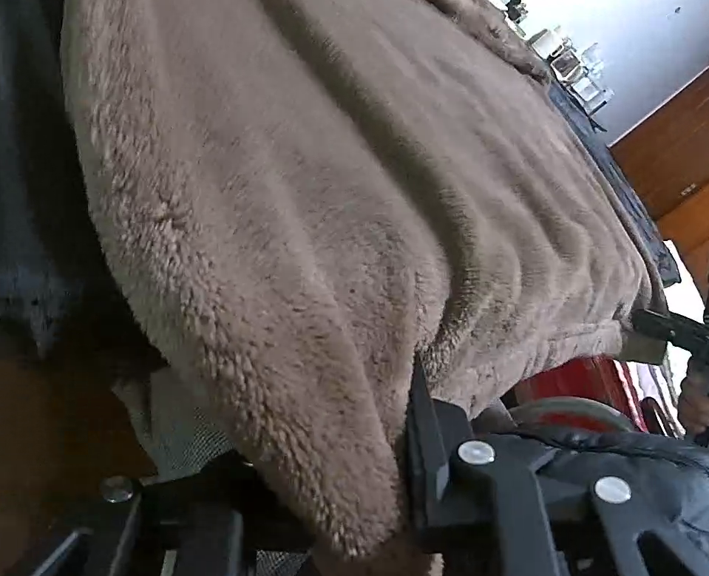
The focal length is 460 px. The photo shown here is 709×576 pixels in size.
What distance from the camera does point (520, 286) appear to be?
156 mm

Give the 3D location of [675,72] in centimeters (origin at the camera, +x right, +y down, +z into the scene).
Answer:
(294.2, -189.0, 297.9)

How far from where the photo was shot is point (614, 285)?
0.241m

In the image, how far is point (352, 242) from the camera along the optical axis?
0.384ft

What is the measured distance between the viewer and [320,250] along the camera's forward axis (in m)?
0.109

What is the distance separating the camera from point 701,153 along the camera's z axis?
320.9 centimetres

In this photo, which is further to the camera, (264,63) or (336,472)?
(264,63)

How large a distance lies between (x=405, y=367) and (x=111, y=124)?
8.4 centimetres

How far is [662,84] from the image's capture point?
3110 millimetres

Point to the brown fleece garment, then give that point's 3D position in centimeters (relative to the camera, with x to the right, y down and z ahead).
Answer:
[313,158], at (-1.2, -3.7, 12.7)

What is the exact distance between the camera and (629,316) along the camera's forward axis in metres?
0.280

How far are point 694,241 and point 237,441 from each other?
4.064 metres

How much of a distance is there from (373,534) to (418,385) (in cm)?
3.9

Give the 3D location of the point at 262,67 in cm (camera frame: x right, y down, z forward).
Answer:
(-3.1, -7.3, 13.5)

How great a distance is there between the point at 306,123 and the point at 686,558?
0.146m

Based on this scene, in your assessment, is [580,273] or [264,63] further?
[580,273]

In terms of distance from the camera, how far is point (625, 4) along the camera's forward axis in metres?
2.131

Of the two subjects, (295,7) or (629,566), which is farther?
(295,7)
